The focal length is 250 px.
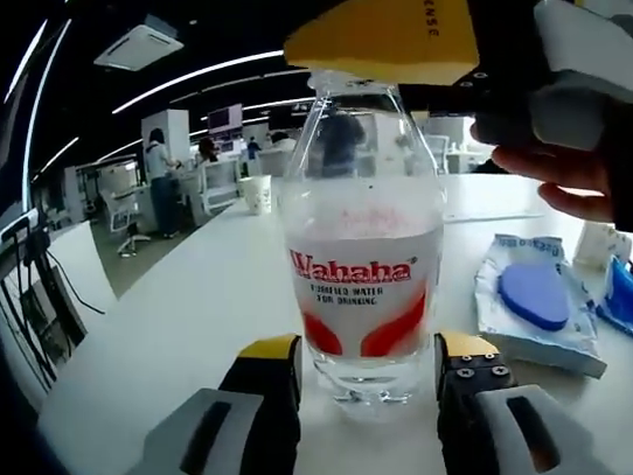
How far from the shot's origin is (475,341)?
0.082 metres

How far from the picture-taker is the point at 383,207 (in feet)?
0.205

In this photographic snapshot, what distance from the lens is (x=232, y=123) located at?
2918mm

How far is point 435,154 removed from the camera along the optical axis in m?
2.904

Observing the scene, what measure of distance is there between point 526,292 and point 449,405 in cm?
17.1

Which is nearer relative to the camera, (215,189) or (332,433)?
(332,433)

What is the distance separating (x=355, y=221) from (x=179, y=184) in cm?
351.7

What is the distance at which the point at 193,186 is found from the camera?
2822mm

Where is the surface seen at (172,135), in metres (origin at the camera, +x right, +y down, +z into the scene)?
(-2.908, -1.898, 3.935)

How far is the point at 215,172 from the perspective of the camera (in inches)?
97.86

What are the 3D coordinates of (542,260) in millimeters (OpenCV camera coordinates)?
(254, 30, 193)

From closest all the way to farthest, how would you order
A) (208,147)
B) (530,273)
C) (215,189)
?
(530,273) < (208,147) < (215,189)

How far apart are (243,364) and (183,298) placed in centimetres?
21.0

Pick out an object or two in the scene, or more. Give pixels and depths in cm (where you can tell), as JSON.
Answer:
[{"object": "water bottle", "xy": [364, 283]}, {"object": "white table", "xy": [161, 341], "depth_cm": 18.2}]

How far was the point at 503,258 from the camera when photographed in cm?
21.9

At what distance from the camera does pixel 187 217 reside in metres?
3.105

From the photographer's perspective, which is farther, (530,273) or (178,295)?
(178,295)

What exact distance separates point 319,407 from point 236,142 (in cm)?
348.3
